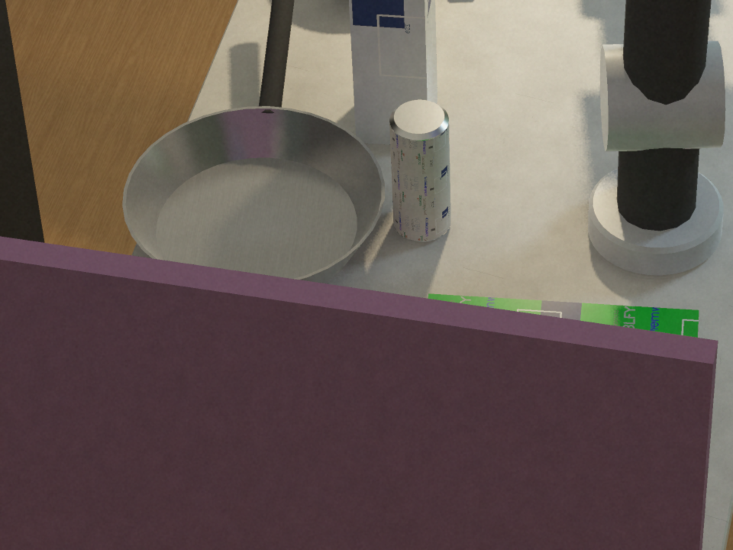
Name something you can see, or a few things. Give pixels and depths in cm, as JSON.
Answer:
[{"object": "can", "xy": [421, 170], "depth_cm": 253.0}]

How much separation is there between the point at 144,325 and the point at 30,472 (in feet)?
0.631

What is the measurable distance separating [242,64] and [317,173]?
18.0 cm

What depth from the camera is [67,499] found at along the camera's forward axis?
1962 mm

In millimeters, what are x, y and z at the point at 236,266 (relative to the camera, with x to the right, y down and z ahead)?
(-118, -8, 2580)

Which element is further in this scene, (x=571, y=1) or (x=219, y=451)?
(x=571, y=1)

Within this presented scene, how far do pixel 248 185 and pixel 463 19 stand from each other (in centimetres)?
31.4

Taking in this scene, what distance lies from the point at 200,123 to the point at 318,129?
11.1 cm

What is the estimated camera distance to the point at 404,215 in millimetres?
2576

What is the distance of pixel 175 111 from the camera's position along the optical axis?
4.004 metres

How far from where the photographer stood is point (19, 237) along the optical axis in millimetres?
3280

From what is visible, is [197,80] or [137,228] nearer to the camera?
[137,228]

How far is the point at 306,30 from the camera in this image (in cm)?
281.6

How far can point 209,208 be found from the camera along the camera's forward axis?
2.635m

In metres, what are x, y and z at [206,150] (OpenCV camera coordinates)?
(-0.151, -0.117, 2.669)

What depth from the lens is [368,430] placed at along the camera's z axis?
183.5 cm

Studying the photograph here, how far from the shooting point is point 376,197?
2589 mm
